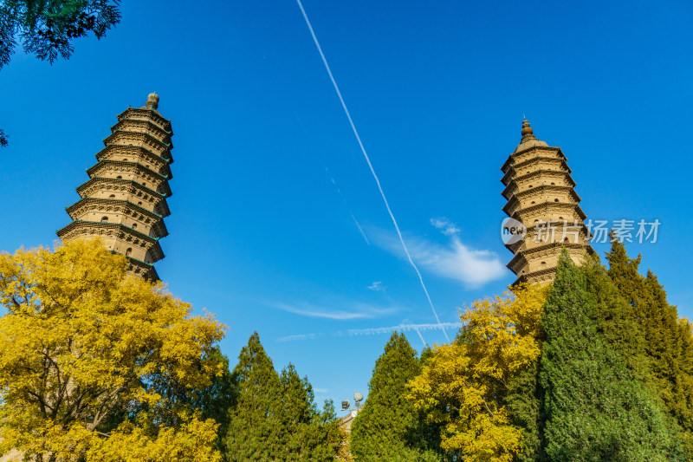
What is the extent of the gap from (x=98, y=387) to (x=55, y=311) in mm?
3174

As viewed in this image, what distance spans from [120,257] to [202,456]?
8.72 meters

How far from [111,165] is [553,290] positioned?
29.6m

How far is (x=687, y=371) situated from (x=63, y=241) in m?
33.5

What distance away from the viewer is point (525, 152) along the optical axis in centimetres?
3278

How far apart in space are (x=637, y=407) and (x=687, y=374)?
12.8 ft

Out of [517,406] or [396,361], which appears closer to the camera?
[517,406]

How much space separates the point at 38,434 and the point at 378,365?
15.8 meters

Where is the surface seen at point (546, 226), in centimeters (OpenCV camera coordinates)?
(1515, -33, 2834)

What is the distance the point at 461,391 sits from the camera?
1622 centimetres

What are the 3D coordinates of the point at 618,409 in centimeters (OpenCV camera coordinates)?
(851, 559, 1170)

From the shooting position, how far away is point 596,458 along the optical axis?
11125 millimetres

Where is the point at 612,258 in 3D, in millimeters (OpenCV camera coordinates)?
(12152, 1265, 17047)

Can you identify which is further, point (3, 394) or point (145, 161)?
point (145, 161)

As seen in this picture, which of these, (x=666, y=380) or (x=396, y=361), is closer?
(x=666, y=380)

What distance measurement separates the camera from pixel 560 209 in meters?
29.2

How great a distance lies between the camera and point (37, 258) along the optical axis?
529 inches

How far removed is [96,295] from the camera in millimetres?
14273

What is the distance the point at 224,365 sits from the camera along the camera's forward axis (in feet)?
66.6

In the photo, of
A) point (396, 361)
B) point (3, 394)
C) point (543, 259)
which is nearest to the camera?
point (3, 394)

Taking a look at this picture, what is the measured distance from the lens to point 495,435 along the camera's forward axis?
14.0 metres

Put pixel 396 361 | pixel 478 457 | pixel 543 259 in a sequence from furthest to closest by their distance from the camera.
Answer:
pixel 543 259
pixel 396 361
pixel 478 457

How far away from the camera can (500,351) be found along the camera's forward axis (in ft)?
52.0
